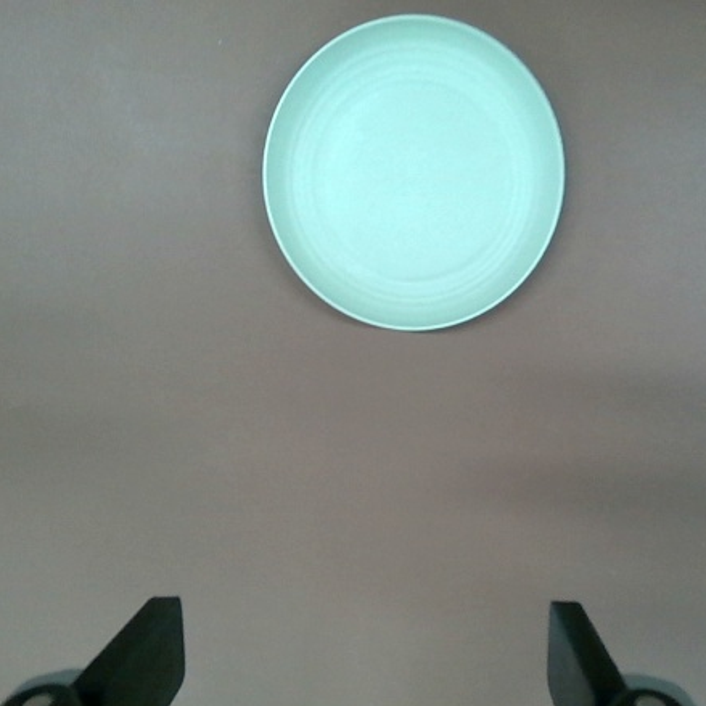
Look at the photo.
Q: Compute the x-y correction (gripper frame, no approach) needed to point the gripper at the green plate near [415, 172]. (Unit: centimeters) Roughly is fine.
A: Right 2 centimeters, then up 19 centimeters.
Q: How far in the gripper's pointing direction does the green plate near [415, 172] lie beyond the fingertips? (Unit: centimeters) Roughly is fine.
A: About 35 centimeters.
